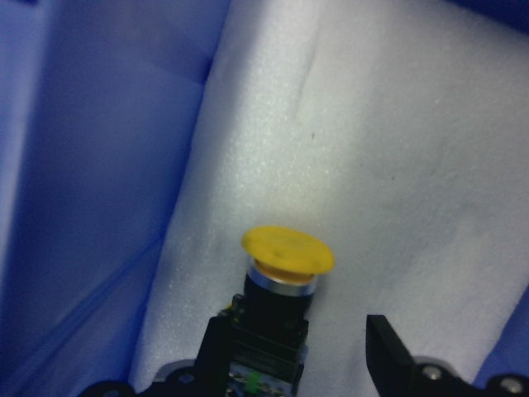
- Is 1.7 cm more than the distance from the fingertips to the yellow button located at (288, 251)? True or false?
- False.
